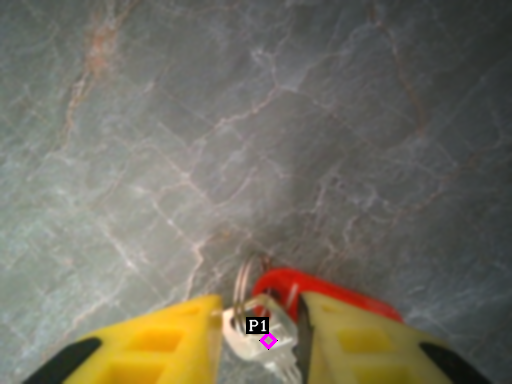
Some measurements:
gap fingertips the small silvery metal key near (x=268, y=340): 0.012 metres.
